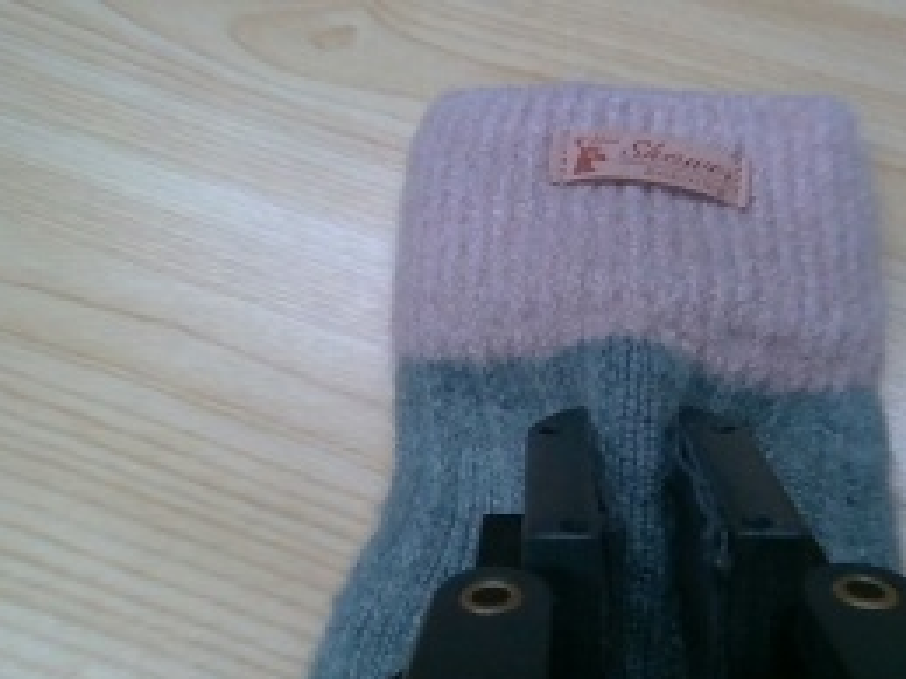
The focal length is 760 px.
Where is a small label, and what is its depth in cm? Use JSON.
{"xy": [596, 155], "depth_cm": 12.3}
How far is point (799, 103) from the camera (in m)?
0.13
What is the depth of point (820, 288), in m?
0.11
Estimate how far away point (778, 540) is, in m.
0.07
